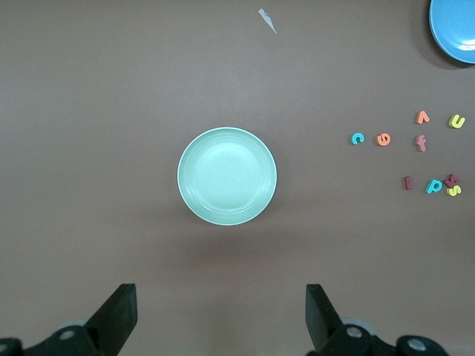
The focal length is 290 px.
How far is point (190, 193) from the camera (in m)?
0.583
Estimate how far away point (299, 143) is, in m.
0.589
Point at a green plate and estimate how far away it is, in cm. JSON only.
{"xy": [227, 176], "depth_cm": 59.0}
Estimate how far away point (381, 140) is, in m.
0.587
